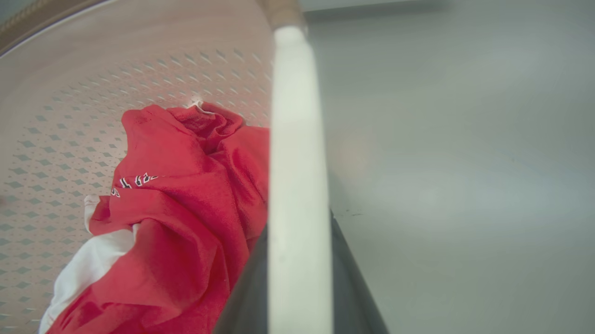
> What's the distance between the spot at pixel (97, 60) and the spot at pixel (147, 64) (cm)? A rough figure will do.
3
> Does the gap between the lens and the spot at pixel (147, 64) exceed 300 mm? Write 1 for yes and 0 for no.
0
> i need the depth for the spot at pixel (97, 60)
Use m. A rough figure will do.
0.16
